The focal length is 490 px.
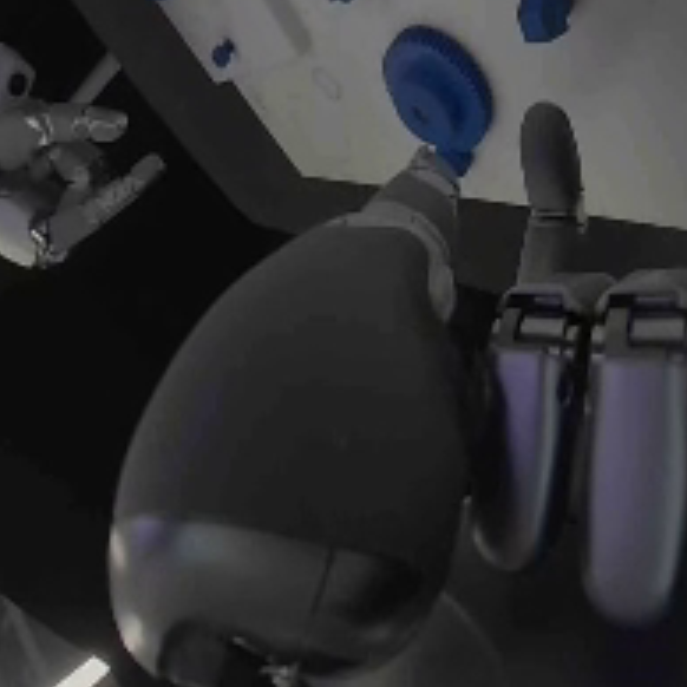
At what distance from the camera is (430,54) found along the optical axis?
0.201 meters

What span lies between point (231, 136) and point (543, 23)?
45.1 cm

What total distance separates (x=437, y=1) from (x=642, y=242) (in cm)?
14.7

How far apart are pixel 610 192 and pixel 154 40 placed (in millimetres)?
484

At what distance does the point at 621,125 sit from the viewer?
168 millimetres

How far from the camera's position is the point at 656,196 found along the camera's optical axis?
18.2 centimetres

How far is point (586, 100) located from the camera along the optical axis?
172 millimetres

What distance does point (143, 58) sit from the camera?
541 millimetres

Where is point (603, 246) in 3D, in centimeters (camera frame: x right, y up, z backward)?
(14.4, 4.1, -23.9)

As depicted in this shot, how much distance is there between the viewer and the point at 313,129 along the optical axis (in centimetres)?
36.1

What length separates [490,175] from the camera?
254mm

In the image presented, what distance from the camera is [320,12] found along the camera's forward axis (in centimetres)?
24.5

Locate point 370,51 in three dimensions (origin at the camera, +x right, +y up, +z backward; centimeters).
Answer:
(1.1, 12.8, -24.6)

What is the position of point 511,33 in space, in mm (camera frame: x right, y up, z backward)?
(66, 102, -172)

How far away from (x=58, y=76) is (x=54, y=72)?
0.52 inches

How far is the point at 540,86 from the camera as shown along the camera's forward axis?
183 millimetres
